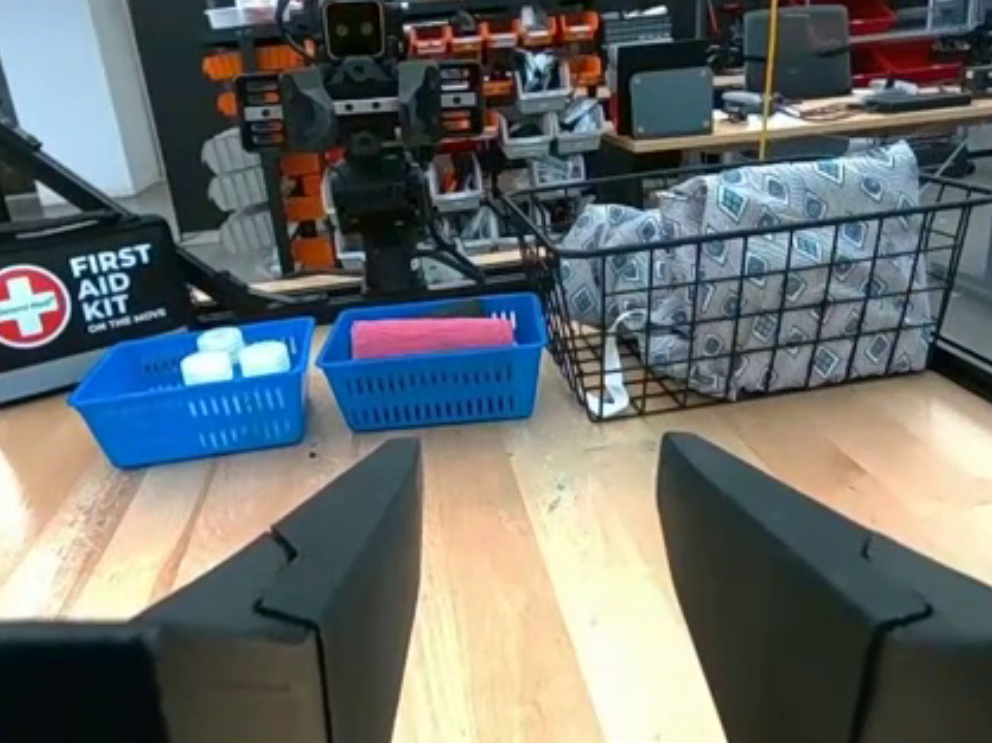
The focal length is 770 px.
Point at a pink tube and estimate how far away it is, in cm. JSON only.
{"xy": [430, 338], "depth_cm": 50.2}
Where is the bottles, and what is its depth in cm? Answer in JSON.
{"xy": [229, 357], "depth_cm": 51.9}
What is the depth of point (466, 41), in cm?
209.7
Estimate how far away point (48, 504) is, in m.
0.473
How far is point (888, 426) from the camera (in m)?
0.457
